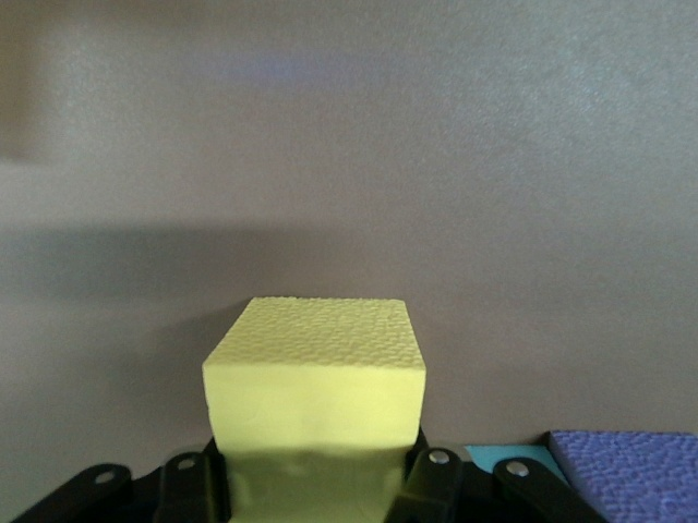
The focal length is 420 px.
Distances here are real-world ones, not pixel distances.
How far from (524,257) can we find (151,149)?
0.149 meters

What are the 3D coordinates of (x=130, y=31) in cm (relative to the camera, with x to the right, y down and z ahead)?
(-8.1, -8.5, 15.2)

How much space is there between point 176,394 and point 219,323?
0.132 feet

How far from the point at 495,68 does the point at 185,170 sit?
0.395ft

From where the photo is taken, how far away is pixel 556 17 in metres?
0.145

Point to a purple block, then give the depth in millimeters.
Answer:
(626, 463), 162 millimeters

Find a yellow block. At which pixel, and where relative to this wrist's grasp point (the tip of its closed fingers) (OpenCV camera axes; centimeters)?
(314, 392), offset (0.1, -2.6, -5.3)

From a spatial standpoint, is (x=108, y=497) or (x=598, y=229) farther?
(x=598, y=229)

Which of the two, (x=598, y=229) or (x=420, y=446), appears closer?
(x=420, y=446)

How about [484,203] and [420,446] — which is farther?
[484,203]

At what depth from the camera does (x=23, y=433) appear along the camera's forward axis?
0.191 meters

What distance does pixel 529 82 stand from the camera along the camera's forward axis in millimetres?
149

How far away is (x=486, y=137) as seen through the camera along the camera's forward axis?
15.4 centimetres

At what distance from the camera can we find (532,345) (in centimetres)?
17.0

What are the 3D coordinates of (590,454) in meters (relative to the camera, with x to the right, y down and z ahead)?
(0.095, 0.076, 0.166)

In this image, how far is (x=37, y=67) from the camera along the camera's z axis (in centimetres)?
15.6

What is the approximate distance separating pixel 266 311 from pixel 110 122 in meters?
0.094

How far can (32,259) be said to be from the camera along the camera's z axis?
6.80 inches

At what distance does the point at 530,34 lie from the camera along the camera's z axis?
0.146m
